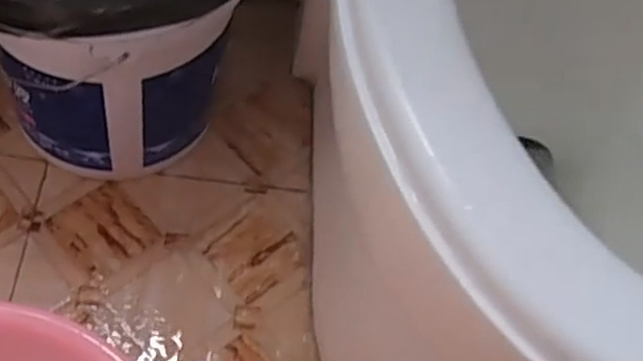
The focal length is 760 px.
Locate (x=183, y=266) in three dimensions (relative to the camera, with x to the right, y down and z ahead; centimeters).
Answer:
(-13.7, 8.5, 74.2)

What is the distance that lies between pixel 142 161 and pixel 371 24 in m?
0.40

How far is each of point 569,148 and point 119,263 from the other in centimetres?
40.6

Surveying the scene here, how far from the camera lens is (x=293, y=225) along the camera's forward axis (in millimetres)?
782

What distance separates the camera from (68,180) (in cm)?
76.2

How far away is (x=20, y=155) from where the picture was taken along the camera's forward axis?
76.4 centimetres

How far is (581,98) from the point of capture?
613mm

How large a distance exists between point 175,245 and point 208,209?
0.05 metres

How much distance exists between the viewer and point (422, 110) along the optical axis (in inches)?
14.42

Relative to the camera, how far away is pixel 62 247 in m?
0.72

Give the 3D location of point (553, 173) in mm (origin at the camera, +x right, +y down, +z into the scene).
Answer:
(174, -6, 644)

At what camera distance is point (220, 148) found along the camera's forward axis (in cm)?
81.9

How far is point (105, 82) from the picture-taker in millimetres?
626

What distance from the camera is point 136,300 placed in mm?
713

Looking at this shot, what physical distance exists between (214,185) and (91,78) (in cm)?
21.7

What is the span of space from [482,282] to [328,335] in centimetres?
37.9

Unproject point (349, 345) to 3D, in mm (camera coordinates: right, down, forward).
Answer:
(20, 138, 660)
